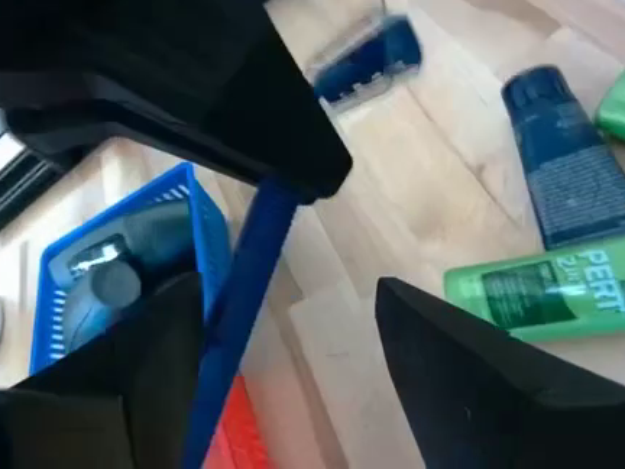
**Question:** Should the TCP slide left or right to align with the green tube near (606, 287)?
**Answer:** Right.

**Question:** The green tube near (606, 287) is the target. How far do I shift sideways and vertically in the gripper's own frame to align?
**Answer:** 13.0 cm right / 3.4 cm down.

